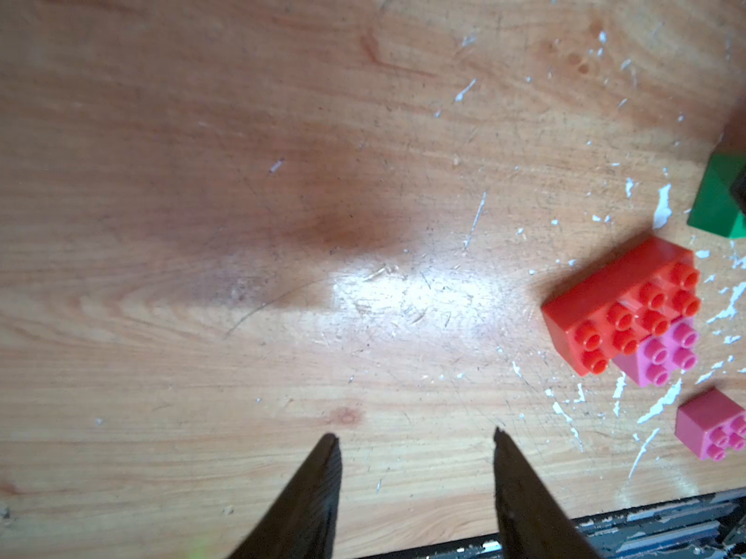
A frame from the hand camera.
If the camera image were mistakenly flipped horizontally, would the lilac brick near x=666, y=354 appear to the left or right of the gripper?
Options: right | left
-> left
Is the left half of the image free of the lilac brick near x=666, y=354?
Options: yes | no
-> yes
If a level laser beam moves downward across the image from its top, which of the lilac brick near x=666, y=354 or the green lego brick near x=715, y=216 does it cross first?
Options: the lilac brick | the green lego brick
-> the green lego brick
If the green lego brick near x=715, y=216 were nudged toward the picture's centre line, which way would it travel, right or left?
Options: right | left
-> left
